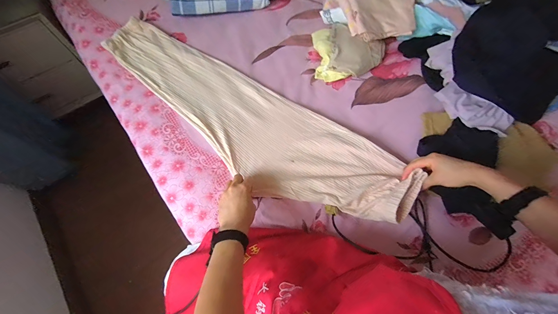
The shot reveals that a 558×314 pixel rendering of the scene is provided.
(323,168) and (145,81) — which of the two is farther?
(145,81)

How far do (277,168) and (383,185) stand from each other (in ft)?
0.84

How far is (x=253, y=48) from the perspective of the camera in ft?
2.57

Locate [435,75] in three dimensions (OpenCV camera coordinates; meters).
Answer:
(0.451, -0.235, 0.711)

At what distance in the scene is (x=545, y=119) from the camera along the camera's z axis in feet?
2.26

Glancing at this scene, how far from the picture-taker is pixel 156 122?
0.66 meters

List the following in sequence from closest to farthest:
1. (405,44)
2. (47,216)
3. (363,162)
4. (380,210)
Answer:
(380,210), (363,162), (405,44), (47,216)

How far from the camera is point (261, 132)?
0.66m

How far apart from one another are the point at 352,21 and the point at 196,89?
1.571 feet

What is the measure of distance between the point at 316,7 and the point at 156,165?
71.2cm

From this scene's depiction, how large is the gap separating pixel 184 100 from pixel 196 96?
0.117 ft

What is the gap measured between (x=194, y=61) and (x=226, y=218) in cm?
49.0

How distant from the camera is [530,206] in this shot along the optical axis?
0.39 metres

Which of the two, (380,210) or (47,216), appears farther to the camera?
(47,216)

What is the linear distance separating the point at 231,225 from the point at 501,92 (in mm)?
880

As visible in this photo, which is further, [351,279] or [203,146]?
[203,146]

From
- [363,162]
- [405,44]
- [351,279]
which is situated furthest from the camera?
[405,44]

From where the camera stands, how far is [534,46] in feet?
2.19

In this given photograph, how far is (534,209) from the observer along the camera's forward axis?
0.39m

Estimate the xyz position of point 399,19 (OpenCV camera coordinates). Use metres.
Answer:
(0.347, -0.396, 0.710)

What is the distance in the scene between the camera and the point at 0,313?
0.72 m

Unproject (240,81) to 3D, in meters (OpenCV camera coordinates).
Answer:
(-0.110, -0.218, 0.708)

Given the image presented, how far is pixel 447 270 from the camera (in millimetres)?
544
